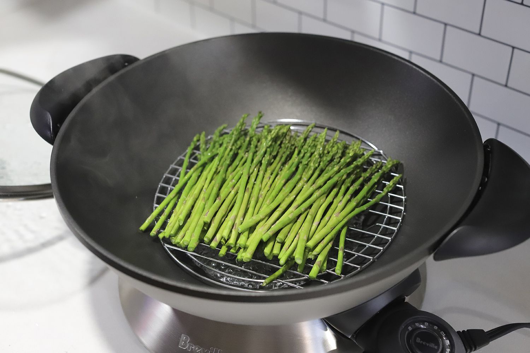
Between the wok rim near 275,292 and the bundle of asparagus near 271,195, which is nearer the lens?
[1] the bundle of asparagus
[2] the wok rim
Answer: [2] the wok rim
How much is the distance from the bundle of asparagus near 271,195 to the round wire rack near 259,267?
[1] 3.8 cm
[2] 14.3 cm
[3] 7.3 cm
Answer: [3] 7.3 cm
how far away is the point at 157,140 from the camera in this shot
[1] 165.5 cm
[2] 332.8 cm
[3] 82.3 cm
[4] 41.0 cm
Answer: [3] 82.3 cm
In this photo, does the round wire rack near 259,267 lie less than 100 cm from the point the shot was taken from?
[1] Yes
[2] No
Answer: [1] Yes
